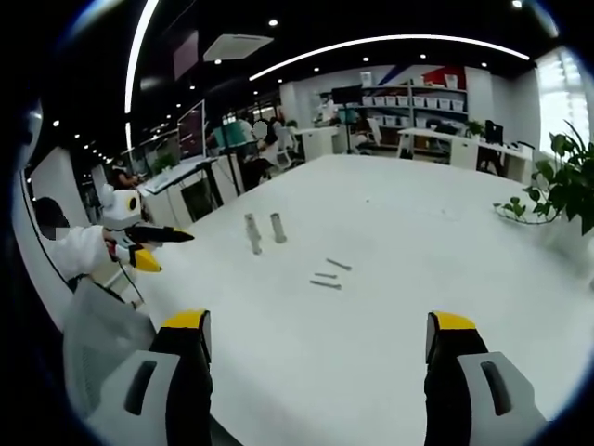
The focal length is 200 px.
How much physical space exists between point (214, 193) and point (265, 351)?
0.881m

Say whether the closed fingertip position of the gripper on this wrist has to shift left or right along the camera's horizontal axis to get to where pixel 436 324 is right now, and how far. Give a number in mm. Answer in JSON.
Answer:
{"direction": "right", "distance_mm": 64}

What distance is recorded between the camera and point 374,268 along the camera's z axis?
1.055 ft

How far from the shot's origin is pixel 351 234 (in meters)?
0.421

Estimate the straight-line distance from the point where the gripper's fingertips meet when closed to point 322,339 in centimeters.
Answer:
13.1

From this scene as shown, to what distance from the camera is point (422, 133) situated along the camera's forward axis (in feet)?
7.813

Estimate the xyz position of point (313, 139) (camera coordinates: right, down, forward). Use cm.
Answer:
(6.9, -160.9, 336.1)

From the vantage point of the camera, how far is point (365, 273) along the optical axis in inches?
12.48

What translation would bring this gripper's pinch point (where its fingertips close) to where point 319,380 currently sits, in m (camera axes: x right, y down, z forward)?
(0.008, 0.113, 0.052)

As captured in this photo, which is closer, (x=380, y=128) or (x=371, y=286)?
(x=371, y=286)

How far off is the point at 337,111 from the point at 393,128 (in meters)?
1.761

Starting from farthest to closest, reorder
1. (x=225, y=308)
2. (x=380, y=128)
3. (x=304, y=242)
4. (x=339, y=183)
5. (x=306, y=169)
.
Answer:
(x=380, y=128)
(x=306, y=169)
(x=339, y=183)
(x=304, y=242)
(x=225, y=308)

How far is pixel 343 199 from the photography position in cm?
57.9

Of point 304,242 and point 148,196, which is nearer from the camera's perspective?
point 304,242

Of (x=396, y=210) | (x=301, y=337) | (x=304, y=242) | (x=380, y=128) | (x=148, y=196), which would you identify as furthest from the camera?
(x=380, y=128)

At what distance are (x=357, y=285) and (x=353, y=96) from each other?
3.997m

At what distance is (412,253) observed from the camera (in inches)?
13.23

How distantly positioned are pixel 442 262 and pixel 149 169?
211.69 inches

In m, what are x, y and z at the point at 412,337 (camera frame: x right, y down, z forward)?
(0.133, 0.141, 0.201)

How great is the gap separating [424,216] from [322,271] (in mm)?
302

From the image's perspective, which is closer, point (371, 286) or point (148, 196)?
point (371, 286)

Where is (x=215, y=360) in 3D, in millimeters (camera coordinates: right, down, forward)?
(-129, 182, 206)

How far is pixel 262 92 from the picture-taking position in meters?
4.914

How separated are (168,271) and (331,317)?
1.311ft

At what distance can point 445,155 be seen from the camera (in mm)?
3371

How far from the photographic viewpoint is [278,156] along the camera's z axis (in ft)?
8.304

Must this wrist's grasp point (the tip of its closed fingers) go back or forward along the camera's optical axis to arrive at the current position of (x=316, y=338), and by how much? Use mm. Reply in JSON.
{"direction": "forward", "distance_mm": 104}
